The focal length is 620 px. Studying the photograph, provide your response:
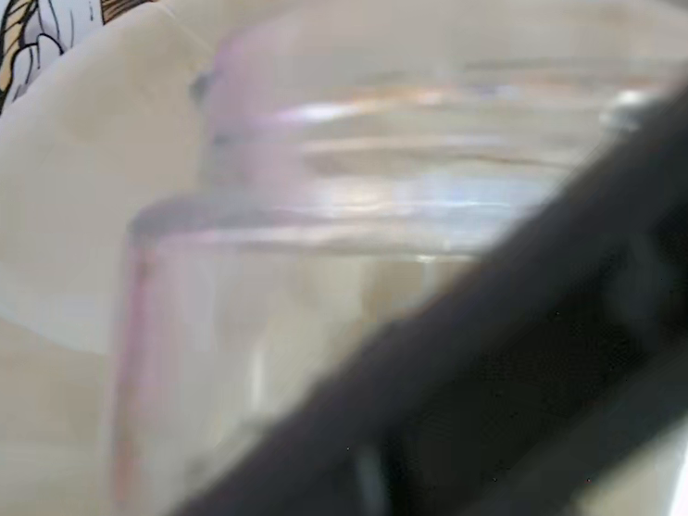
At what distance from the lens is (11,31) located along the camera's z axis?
38.1 cm

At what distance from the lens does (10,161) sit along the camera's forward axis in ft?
0.735

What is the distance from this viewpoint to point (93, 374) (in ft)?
0.790

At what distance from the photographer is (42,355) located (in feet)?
0.746

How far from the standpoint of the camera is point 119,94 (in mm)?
246

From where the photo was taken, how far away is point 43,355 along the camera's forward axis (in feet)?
0.746

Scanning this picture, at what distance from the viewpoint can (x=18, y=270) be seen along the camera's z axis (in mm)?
222

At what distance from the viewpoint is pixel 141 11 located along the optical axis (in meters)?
0.246
